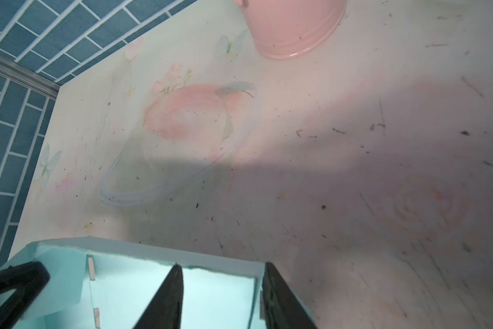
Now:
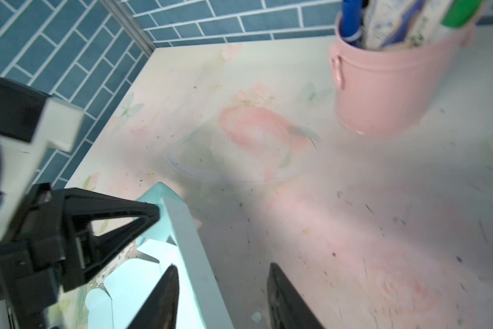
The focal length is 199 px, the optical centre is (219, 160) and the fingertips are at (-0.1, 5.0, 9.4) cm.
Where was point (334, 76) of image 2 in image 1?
out of view
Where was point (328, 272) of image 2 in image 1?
[327, 233]
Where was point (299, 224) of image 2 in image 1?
[269, 192]
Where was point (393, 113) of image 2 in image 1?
[314, 7]
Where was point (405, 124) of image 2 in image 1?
[333, 18]
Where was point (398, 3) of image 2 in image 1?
out of view
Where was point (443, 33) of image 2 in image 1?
out of view
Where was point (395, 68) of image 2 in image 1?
out of view
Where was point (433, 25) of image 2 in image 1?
out of view
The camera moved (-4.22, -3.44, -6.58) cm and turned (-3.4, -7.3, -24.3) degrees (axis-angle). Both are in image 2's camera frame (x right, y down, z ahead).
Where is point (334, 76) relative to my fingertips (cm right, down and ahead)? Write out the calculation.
In image 1: out of view, so can't triangulate
Estimated depth: about 21.9 cm
Right of the camera: about 12.7 cm
Down from the camera: about -8.7 cm
From the fingertips = (right, down, depth) - fingertips = (12.7, -8.7, 21.9) - (-0.1, 5.0, 9.4) = (12.8, -13.7, 12.5) cm
Would closing now pinch that exact spot? no
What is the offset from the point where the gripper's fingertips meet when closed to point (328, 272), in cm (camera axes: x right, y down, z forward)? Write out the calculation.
In image 1: (327, 233)
Lens distortion: small, but non-square pixels can throw off triangulation
Estimated depth: about 21.2 cm
Right of the camera: about 11.6 cm
Down from the camera: about 11.1 cm
From the fingertips = (right, down, depth) - fingertips = (11.6, 11.1, 21.2) - (-0.1, 5.0, 9.4) = (11.7, 6.1, 11.8) cm
Would closing now pinch that exact spot? no
